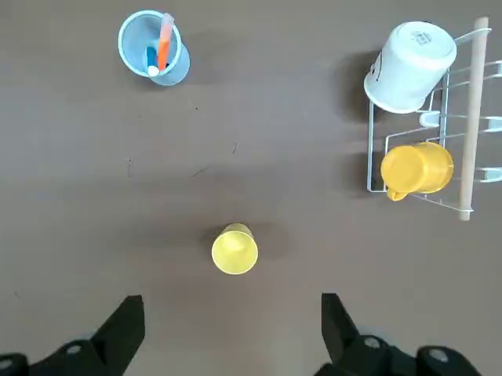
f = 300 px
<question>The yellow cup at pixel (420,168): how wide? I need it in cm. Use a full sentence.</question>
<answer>The width across the yellow cup at pixel (420,168) works out to 6.7 cm.</answer>
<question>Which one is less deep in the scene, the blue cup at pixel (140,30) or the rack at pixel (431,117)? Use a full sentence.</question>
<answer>Looking at the blue cup at pixel (140,30) and the rack at pixel (431,117), what sits nearer the lens is the rack.</answer>
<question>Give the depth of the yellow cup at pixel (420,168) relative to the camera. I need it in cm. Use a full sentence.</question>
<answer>The yellow cup at pixel (420,168) lies at roughly 39.3 cm from the camera.</answer>
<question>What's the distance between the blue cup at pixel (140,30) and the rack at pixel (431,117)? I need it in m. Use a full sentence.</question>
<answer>The direct distance between the blue cup at pixel (140,30) and the rack at pixel (431,117) works out to 0.436 m.</answer>
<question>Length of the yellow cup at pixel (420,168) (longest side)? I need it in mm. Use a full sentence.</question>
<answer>Physically, the yellow cup at pixel (420,168) is about 96 mm in length.</answer>
